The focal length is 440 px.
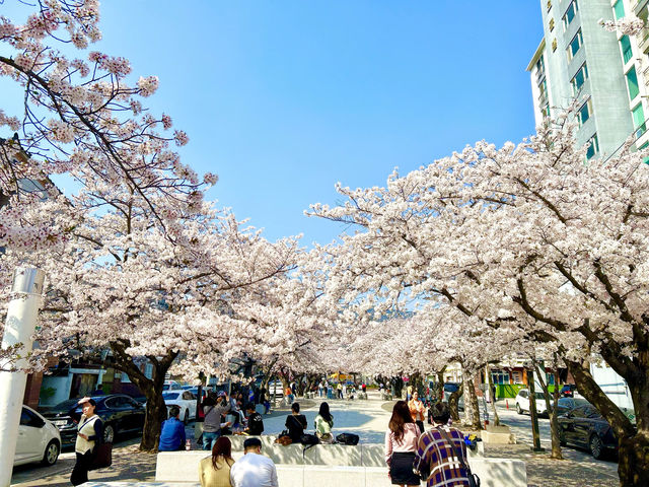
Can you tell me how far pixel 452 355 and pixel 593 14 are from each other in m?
26.1

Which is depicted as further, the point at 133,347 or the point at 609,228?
the point at 133,347

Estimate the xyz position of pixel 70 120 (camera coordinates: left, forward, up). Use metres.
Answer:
(3.10, 5.43, 1.50)

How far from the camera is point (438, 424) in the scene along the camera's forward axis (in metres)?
4.98

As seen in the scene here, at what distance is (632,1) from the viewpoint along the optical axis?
87.0 ft

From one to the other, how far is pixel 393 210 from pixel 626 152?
6456 mm

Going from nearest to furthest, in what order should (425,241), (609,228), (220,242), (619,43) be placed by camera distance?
(609,228), (425,241), (220,242), (619,43)

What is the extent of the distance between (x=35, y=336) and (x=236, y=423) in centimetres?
596

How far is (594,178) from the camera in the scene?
925 centimetres

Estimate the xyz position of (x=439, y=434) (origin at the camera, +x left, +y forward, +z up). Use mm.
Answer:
(-1208, 4668, -2006)

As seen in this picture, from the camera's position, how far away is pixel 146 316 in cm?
1205

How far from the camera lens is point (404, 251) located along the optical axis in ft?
32.9

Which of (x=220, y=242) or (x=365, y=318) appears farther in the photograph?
(x=220, y=242)

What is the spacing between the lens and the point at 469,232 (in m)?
9.64

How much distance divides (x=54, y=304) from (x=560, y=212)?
12.8m

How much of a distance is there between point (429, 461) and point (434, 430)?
0.30 m

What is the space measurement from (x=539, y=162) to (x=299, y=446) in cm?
775

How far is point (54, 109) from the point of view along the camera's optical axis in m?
5.36

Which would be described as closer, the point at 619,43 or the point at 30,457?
the point at 30,457

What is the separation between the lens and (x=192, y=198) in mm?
6285

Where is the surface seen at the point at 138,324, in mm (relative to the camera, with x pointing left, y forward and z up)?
(5003, 11961, -2168)

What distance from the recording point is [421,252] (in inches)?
393

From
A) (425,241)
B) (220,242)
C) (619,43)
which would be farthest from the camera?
(619,43)
